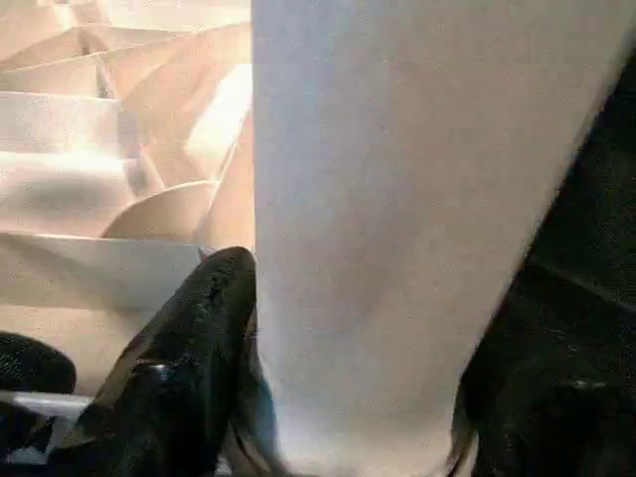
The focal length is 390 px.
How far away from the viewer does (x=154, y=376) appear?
6.0 cm

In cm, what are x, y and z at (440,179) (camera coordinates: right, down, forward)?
(1.6, -0.8, 5.0)

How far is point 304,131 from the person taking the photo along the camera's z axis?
0.049 meters

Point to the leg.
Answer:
[397,220]

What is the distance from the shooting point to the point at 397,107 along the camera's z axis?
1.82 inches

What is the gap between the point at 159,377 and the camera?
0.199 feet

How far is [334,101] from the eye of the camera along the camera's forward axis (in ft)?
0.153

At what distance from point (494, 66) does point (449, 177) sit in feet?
0.044

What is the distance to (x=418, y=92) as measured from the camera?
0.149 feet

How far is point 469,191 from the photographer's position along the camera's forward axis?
0.051 metres

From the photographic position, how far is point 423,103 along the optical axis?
0.151 ft

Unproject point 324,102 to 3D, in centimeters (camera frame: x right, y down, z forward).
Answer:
(0.1, -1.7, 4.7)

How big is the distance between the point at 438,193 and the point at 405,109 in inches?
0.47
